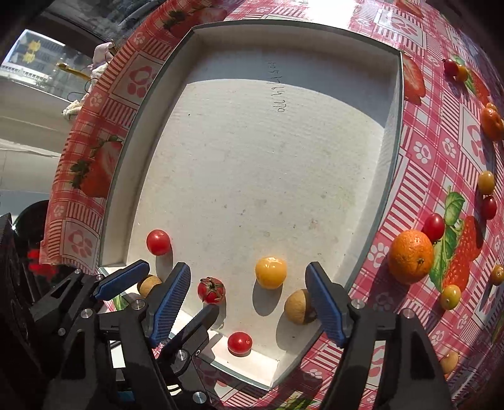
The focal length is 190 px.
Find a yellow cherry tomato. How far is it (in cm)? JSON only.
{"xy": [271, 272], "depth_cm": 12.2}
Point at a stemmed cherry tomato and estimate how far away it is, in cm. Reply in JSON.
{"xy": [211, 290], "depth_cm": 13.2}
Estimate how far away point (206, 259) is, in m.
0.153
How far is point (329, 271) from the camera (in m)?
0.125
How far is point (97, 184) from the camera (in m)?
0.194
